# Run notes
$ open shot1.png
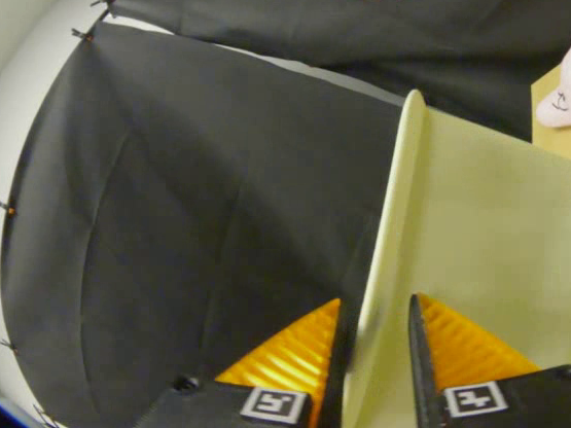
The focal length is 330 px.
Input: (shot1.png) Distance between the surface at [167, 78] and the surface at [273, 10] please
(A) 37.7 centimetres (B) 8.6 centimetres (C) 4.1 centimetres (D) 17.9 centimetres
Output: (A)
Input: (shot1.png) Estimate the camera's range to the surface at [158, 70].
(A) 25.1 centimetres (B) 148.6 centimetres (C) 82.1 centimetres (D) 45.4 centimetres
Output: (C)
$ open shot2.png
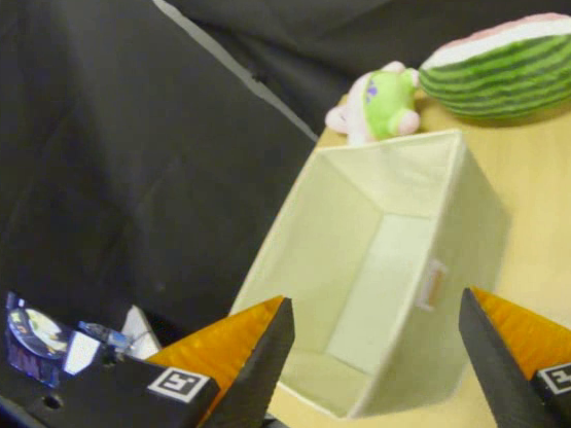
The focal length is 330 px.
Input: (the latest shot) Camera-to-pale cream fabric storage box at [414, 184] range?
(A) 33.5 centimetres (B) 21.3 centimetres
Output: (A)
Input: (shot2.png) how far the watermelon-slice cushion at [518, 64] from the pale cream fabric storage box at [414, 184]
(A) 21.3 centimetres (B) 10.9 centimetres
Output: (A)
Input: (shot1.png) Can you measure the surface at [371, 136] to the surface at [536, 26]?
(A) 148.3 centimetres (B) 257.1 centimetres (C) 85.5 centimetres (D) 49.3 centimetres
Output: (D)
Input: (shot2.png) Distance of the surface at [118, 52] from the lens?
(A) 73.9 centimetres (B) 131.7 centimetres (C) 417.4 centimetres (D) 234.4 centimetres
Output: (A)
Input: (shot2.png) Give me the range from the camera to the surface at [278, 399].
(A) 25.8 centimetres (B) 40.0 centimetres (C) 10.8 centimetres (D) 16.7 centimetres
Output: (B)
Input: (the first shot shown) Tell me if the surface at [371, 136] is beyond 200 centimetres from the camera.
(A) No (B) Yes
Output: (A)
